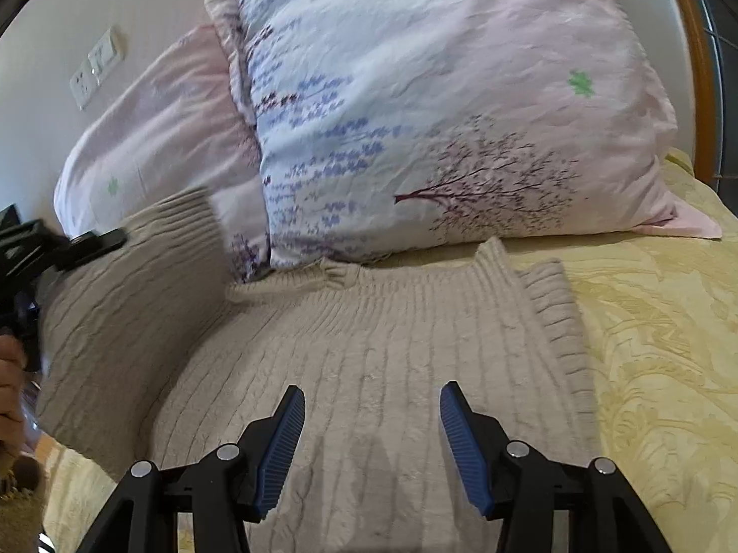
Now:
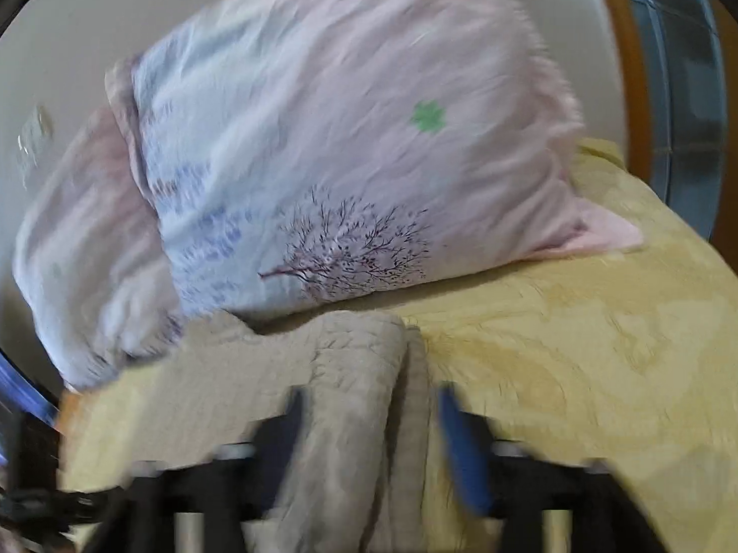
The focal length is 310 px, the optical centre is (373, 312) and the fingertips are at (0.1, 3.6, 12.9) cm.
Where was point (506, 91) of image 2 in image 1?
[633, 81]
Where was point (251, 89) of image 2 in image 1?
[410, 18]
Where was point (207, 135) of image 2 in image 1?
[349, 52]
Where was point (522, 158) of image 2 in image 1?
[643, 139]
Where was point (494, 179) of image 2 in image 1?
[626, 150]
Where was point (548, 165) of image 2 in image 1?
[653, 153]
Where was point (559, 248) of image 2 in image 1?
[660, 226]
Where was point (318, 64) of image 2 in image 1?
[484, 12]
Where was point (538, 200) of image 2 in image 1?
[650, 179]
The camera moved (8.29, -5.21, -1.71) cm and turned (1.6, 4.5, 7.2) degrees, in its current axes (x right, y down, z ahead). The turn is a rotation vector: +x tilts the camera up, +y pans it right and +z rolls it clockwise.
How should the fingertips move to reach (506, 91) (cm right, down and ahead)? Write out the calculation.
Match in image 1: (633, 81)
Lens distortion: too large to triangulate
Estimated depth ~ 16.6 cm
Right of the camera ~ 9.6 cm
Down from the camera ~ -15.9 cm
Offset = (right, down, depth) - fingertips = (9.6, -15.9, 16.6) - (0.1, 3.6, 12.9) = (9.5, -19.5, 3.7) cm
Is that point where the fingertips would close? no
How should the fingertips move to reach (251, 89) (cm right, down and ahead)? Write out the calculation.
Match in image 1: (410, 18)
Lens distortion: too large to triangulate
Estimated depth ~ 18.2 cm
Right of the camera ~ -9.5 cm
Down from the camera ~ -17.5 cm
Offset = (right, down, depth) - fingertips = (-9.5, -17.5, 18.2) - (0.1, 3.6, 12.9) = (-9.6, -21.1, 5.3) cm
Is that point where the fingertips would close? no
